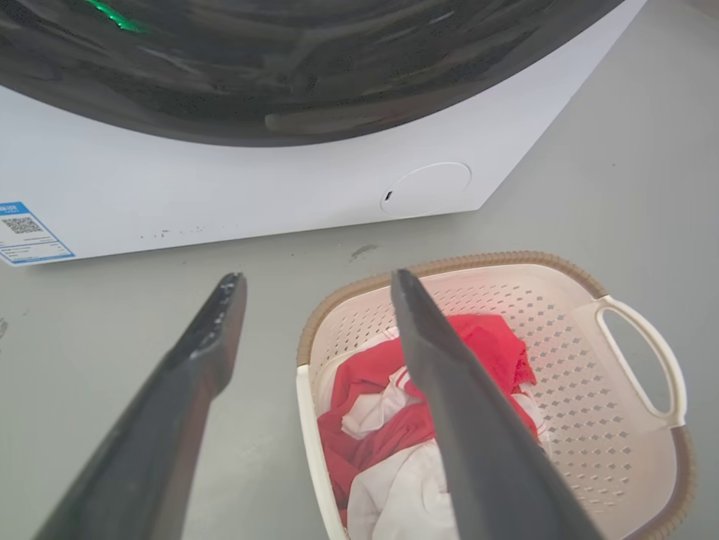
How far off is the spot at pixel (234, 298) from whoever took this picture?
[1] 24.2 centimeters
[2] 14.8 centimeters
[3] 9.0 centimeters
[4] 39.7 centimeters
3
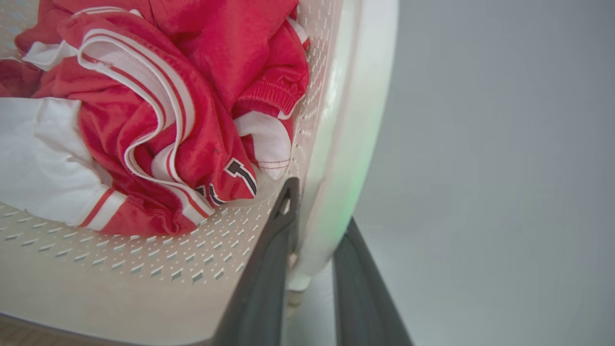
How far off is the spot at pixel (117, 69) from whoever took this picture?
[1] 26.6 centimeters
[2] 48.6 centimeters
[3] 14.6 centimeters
3
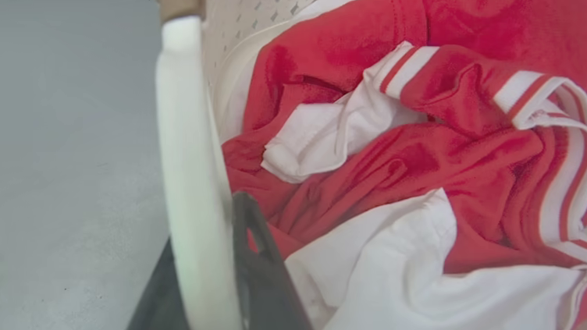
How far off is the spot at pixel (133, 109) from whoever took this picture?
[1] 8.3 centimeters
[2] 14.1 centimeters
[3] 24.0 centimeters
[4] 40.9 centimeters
4
